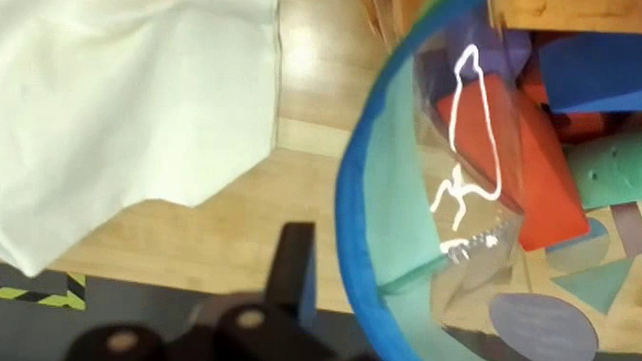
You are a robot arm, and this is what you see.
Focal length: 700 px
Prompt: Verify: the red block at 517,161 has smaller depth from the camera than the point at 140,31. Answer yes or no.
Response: yes

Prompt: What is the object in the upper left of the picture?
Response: It is a piece of white cloth.

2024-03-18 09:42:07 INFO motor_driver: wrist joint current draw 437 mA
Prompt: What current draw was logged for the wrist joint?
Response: The logged current draw was 437 mA.

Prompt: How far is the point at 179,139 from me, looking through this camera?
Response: 49.7 centimeters

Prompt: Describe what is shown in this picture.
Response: A wooden surface holds a pale cloth on the left and colorful blocks on the right, with a see-through blue-edged pouch in front and dark gripper parts at the bottom.

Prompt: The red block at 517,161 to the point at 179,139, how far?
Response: 25.2 centimeters

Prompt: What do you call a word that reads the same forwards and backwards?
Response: A palindrome

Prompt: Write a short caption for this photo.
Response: A clear pouch with bright trim hangs in view above a wooden tabletop beside colorful blocks.

